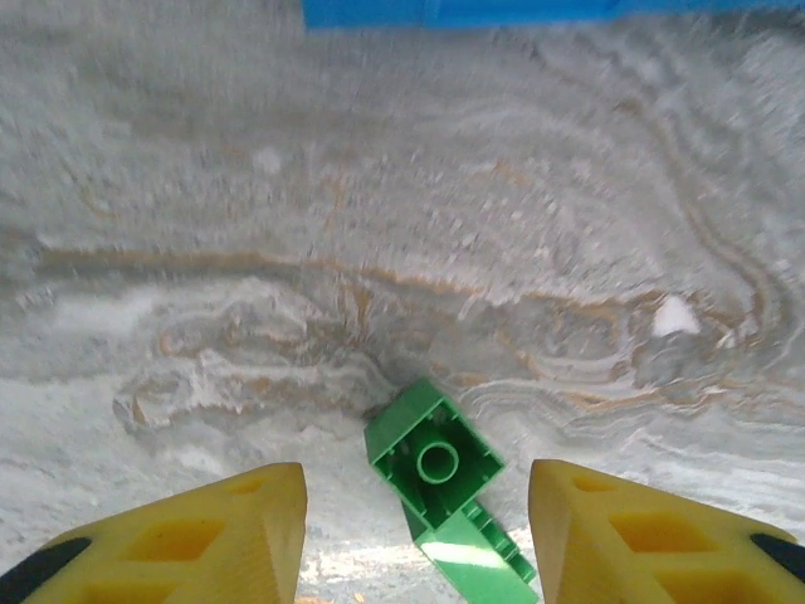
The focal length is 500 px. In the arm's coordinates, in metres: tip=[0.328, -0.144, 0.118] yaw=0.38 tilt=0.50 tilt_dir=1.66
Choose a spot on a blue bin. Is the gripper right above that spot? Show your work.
Blue bin: at (482, 18)
Spot straight below the gripper: (376, 399)
Offset right in the picture: about 0.034 m
Offset up in the picture: about 0.134 m
Picture right, in the arm's axes = (cos(yaw), sin(yaw)) = (cos(0.38), sin(0.38)) = (0.929, 0.371)
Picture up, in the arm's axes = (-sin(yaw), cos(yaw)) = (-0.371, 0.929)
Move = offset right * picture right + offset up * picture up = 0.034 * (0.929, 0.371) + 0.134 * (-0.371, 0.929) = (-0.018, 0.137) m
Target = tip + move = (0.328, -0.144) + (-0.018, 0.137) = (0.310, -0.007) m
Length of the move = sqrt((-0.018)^2 + 0.137^2) = 0.138 m
Lined up (within 0.02 m)? 0.138 >= 0.02, so no
